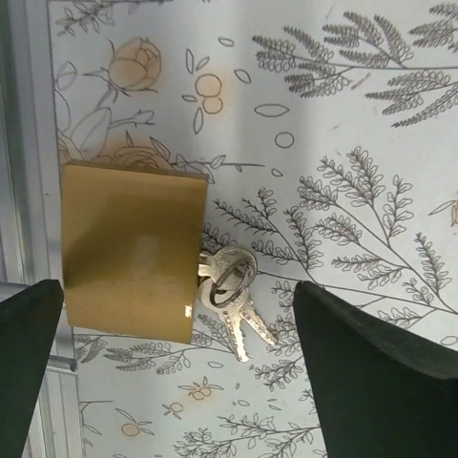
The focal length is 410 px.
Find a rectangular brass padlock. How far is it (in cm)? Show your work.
Location: (132, 218)
Opposite edges: (62, 245), (197, 259)
Apparent size = sqrt((197 - 62)^2 + (259 - 245)^2) = 136 px
Physical size ≈ 5.1 cm
Distance from the camera = focal length * physical size / apparent size = 410 * 5.1 / 136 = 15.4 cm
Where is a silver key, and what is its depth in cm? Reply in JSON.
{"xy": [236, 310], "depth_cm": 17.1}
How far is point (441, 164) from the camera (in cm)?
14.3
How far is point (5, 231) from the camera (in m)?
0.175
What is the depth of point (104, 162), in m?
0.155
